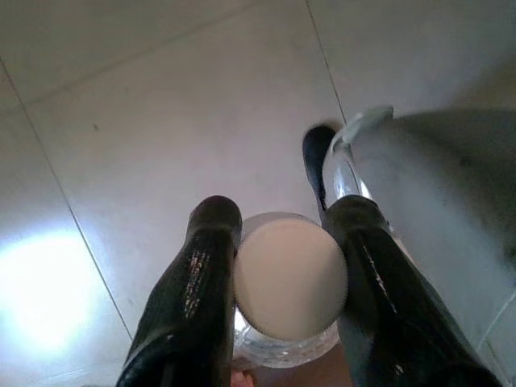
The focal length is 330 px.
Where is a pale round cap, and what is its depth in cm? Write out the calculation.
Position in the image: (291, 274)
Edge pixels: (291, 219), (291, 340)
Size in pixels = 340 - 219 = 121 px
Actual size ~ 2.8 cm
Depth = focal length * actual size / size in pixels = 330 * 2.8 / 121 = 7.6 cm
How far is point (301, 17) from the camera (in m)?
0.539
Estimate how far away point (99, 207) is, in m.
0.634
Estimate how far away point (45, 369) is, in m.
0.716
